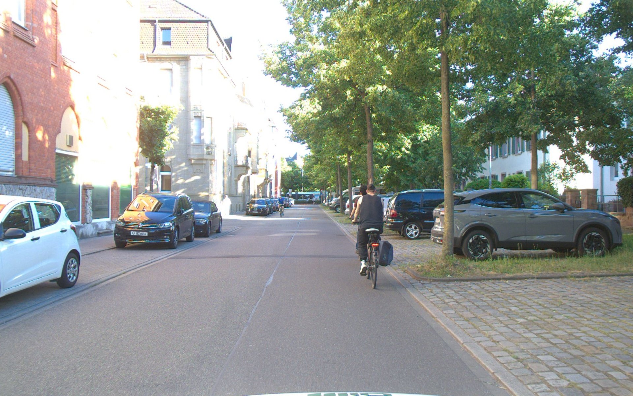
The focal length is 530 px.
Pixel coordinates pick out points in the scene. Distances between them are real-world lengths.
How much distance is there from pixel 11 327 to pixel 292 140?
16.6m

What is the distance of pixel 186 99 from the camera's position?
135 feet

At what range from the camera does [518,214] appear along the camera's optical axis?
12.0 m

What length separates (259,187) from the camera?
253ft

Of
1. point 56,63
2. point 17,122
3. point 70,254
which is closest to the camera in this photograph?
point 70,254

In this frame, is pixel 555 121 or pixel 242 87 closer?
pixel 555 121

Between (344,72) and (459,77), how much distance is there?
2500 millimetres

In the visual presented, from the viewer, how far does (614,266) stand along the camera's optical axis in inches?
394

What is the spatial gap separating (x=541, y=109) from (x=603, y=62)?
316 cm

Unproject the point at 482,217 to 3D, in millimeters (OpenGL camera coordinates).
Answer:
(3720, -503, -12289)

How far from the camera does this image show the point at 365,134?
23583mm

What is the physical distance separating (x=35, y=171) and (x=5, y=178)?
130 cm

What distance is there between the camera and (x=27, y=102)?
14.2 m

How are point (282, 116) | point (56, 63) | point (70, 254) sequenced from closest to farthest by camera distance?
1. point (70, 254)
2. point (56, 63)
3. point (282, 116)

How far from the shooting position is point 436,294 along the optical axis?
8.27 metres

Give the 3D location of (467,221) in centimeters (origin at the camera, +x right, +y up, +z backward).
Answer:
(338, -59, -1231)

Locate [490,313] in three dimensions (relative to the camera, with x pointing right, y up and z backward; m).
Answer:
(2.15, -1.43, -6.76)

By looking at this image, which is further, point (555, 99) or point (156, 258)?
point (555, 99)

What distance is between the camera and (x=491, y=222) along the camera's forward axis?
12.3 m

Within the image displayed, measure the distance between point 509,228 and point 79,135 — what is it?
46.4 ft

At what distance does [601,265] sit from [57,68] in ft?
51.7

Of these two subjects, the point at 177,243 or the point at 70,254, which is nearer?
the point at 70,254

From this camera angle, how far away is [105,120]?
2039 cm
